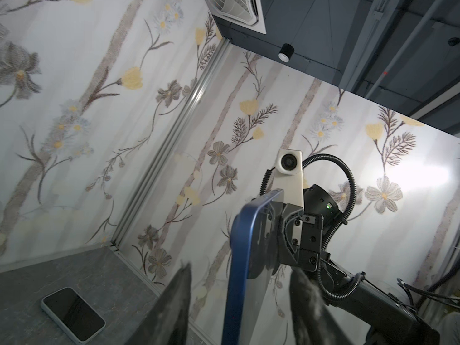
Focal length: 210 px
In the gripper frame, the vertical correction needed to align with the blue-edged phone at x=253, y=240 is 0.5 in up.
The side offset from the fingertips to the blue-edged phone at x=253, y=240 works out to 0.3 in to the right.
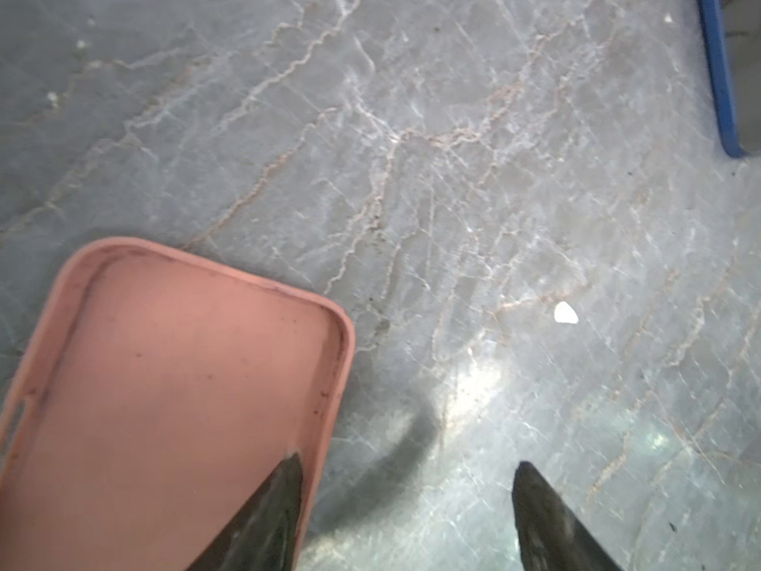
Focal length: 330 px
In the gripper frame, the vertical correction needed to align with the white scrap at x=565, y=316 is 0.5 in up.
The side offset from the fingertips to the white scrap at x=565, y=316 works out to 2.7 in to the right.
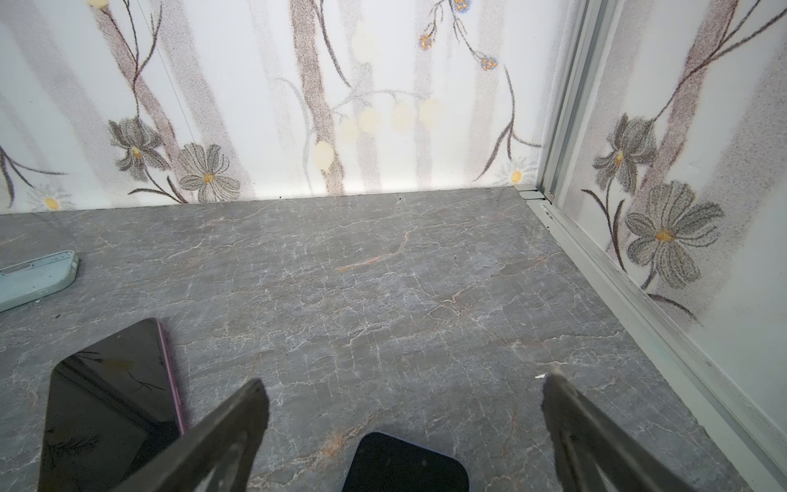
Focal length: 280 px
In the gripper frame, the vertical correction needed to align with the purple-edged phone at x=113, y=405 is 4.1 in down.
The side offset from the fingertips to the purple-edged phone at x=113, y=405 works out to 8.2 in to the left.
